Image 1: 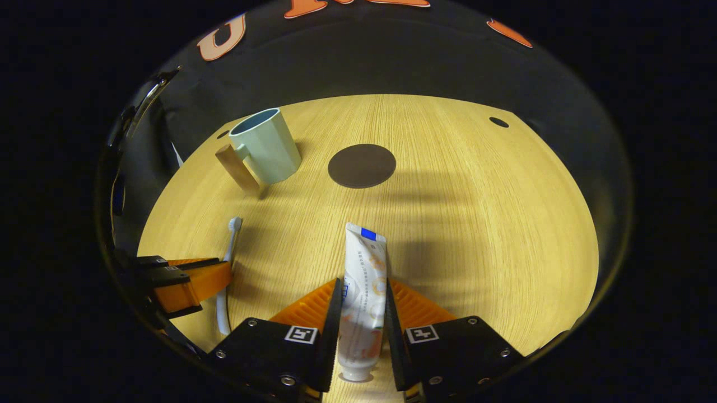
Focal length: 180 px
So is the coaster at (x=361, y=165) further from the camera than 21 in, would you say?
nope
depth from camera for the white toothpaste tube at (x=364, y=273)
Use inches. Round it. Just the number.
5
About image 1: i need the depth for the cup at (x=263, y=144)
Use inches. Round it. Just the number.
7
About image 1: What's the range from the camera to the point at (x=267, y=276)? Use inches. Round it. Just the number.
6
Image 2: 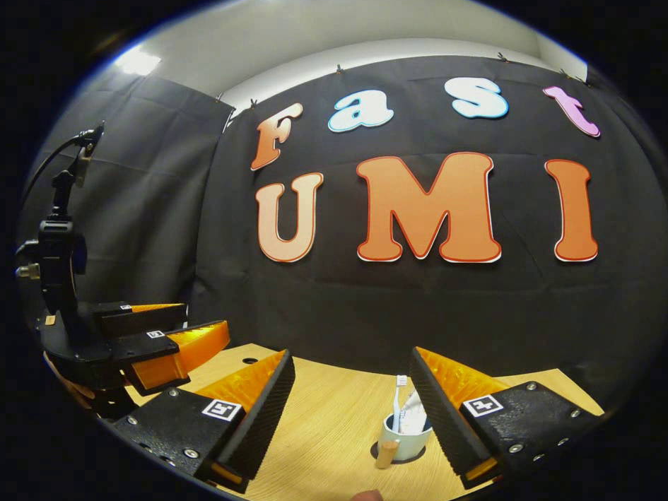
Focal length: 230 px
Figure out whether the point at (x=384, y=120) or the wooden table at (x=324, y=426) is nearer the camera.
wooden table at (x=324, y=426)
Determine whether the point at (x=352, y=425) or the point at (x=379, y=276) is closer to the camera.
point at (x=352, y=425)
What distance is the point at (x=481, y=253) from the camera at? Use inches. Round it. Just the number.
17
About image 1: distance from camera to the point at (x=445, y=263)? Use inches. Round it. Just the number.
6
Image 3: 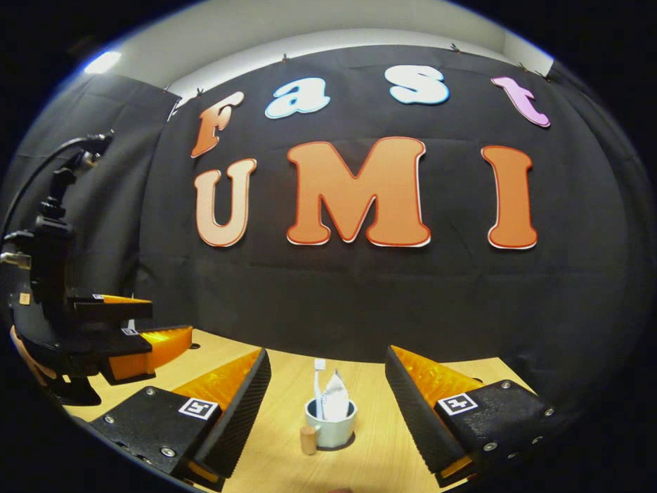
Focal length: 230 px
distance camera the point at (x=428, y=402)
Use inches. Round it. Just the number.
3
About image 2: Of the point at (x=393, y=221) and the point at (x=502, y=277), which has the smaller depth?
point at (x=502, y=277)
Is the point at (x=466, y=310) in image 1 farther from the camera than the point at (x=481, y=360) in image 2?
nope
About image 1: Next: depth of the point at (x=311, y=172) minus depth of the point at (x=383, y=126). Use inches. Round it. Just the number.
-2
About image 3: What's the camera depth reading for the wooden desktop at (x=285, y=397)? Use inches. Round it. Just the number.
15
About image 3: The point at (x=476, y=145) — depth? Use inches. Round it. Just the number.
17
